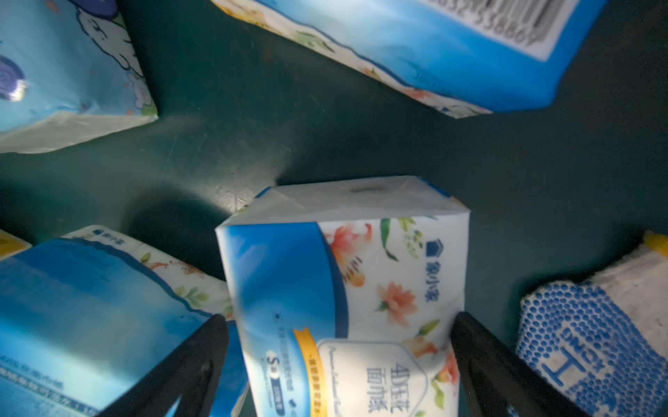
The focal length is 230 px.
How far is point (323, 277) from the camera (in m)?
0.08
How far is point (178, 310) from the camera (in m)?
0.12
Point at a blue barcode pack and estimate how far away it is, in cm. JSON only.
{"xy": [476, 57], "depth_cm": 6.6}
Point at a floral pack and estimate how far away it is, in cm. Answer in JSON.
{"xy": [344, 256], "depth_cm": 7.8}
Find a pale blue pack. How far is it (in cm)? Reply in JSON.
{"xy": [103, 303], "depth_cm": 10.9}
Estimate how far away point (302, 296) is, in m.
0.08
